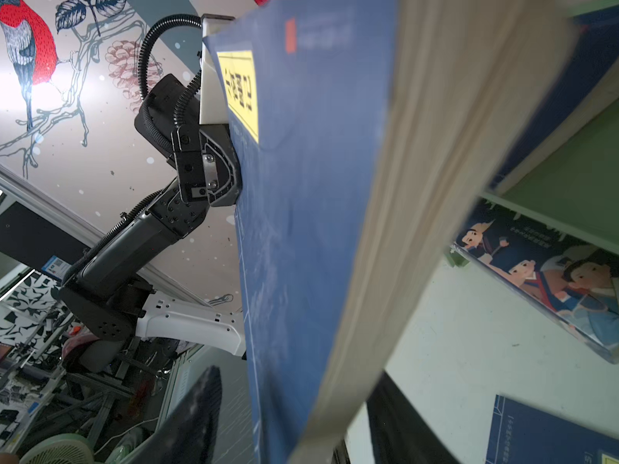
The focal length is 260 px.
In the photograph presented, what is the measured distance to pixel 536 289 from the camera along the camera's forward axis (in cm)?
25.3

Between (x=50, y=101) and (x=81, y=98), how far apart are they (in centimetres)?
6.6

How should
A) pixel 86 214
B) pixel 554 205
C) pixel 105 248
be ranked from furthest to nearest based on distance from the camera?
1. pixel 86 214
2. pixel 105 248
3. pixel 554 205

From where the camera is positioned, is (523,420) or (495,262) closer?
(495,262)

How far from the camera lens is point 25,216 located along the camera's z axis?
662mm

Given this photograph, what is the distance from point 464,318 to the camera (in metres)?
0.424

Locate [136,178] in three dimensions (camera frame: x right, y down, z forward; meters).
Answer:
(-0.445, -0.129, 0.640)

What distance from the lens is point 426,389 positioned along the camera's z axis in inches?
15.69

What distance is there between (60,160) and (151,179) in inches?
7.89

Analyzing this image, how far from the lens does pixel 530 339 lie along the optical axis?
36.1 cm

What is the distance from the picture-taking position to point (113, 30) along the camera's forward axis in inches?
20.07

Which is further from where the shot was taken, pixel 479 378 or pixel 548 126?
pixel 479 378

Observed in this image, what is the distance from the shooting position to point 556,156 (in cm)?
17.8

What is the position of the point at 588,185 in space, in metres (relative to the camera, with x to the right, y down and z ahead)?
(0.156, -0.025, 0.157)

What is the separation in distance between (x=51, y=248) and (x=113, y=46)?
0.563 metres

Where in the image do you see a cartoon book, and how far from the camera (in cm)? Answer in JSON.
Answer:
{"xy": [575, 280], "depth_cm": 24.0}

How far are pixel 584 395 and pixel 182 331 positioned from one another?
0.540 metres

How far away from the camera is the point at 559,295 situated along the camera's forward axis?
240 millimetres
